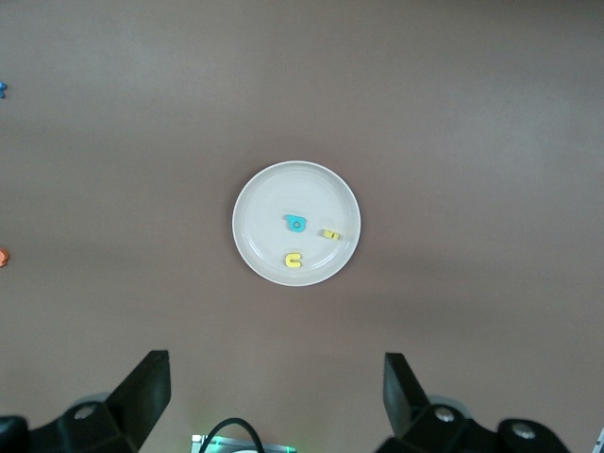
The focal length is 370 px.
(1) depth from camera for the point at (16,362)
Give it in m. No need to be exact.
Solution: Approximately 0.63 meters
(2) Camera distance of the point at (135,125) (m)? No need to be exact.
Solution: Approximately 0.55 meters
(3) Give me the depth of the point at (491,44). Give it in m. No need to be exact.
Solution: Approximately 0.54 meters
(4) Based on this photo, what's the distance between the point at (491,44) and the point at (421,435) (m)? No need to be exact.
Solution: Approximately 0.61 meters
